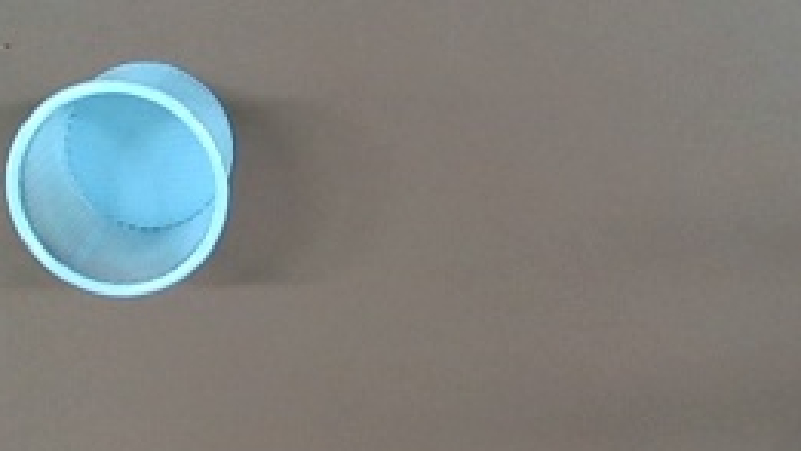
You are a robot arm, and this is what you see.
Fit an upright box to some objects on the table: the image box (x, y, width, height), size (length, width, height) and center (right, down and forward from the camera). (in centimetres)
- light blue cup: [6, 61, 227, 237], [9.5, 9.0, 9.1], [-11.7, -2.4, 53.3] cm

